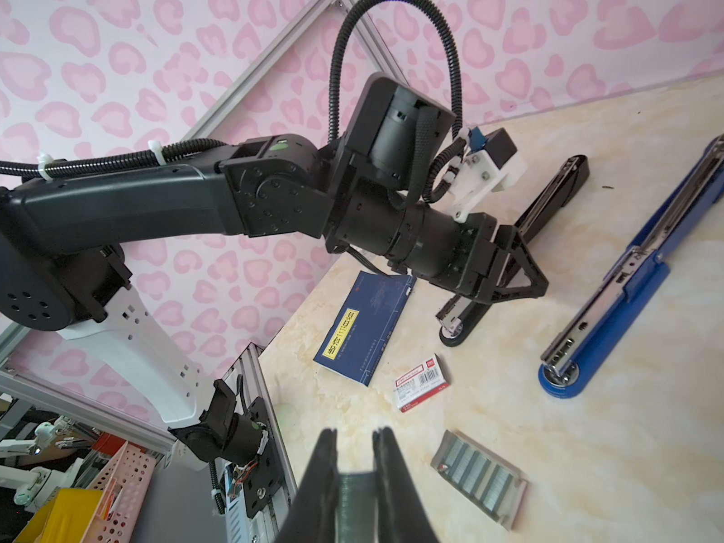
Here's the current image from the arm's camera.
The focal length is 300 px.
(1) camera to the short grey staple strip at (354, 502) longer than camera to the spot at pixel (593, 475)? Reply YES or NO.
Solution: NO
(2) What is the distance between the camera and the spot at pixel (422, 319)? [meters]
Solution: 0.450
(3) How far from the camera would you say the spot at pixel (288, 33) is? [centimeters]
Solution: 65.3
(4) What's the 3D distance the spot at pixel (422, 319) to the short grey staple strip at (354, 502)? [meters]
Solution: 0.387
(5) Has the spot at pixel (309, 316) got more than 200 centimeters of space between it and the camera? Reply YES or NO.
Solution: NO
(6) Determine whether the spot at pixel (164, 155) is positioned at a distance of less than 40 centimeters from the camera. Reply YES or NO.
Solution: YES
